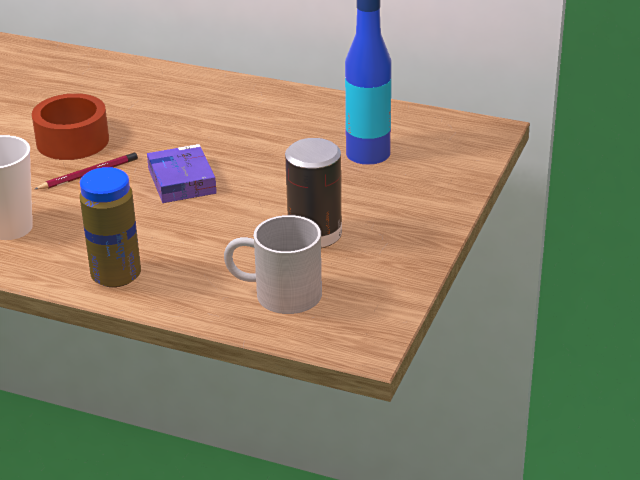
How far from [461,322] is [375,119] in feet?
1.98

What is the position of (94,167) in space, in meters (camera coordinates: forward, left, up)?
(1.816, 0.298, 0.096)

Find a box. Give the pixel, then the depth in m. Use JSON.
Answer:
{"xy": [181, 173], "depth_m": 1.769}

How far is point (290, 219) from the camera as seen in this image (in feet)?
5.17

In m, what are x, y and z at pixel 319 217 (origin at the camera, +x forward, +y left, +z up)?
(1.639, 0.001, 0.027)

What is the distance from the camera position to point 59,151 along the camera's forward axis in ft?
6.05

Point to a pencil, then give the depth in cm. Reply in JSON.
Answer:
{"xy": [81, 172], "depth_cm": 180.8}

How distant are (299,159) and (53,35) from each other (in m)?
0.83

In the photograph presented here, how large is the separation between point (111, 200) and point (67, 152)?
33.0 cm

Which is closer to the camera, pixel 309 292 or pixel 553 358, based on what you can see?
pixel 309 292

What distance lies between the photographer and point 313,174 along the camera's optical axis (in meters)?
1.60

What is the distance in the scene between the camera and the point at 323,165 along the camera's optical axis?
1601 millimetres

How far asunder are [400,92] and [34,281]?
0.71 meters

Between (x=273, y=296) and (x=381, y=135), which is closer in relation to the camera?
(x=273, y=296)

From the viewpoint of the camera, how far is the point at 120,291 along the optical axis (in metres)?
1.60

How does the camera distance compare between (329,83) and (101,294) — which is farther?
(329,83)

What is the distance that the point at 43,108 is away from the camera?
1876mm

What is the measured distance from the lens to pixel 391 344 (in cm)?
151.5

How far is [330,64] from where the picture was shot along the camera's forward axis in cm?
211.4
